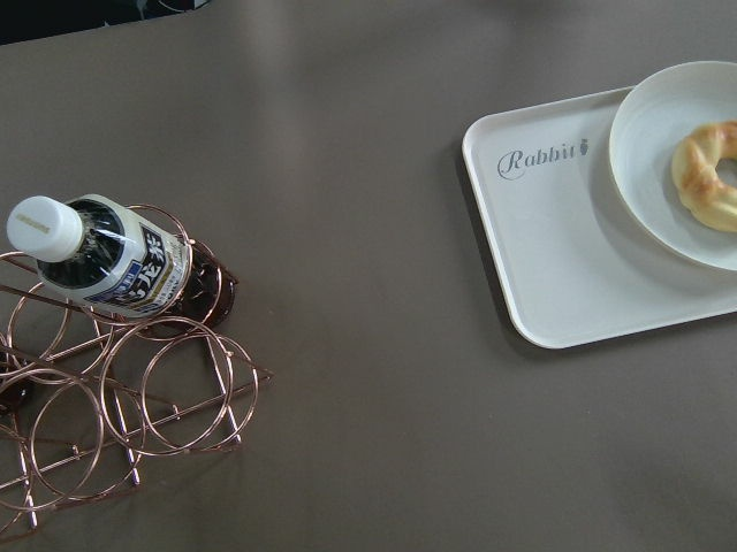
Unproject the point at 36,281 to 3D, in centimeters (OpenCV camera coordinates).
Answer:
(-30.2, 0.2, 48.5)

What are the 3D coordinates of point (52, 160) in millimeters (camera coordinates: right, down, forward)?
(-308, -116, 520)

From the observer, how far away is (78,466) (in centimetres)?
43.5

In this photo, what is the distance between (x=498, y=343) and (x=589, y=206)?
14.9cm

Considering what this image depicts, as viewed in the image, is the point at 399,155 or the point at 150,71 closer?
the point at 399,155

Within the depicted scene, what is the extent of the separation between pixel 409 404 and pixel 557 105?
30.5cm

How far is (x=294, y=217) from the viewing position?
48.8 cm

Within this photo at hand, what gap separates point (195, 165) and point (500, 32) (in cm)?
32.6

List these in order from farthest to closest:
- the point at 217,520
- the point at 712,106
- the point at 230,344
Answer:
the point at 712,106 → the point at 230,344 → the point at 217,520

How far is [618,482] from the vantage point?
410 millimetres

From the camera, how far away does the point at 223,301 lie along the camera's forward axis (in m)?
0.443

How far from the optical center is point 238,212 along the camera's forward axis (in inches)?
19.38

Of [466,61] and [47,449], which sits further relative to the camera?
[466,61]

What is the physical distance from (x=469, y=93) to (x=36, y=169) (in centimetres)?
42.5

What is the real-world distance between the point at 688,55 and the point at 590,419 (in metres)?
0.363

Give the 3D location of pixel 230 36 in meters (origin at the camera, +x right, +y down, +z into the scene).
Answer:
(-0.142, -0.250, 0.549)

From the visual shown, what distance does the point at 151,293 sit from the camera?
1.080 feet

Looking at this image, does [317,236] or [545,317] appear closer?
[545,317]

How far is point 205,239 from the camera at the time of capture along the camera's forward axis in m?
0.486

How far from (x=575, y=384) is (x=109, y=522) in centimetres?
38.6

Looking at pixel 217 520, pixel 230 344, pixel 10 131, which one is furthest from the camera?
pixel 10 131

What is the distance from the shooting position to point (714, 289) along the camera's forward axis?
1.461 feet

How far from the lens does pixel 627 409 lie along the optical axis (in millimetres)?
424
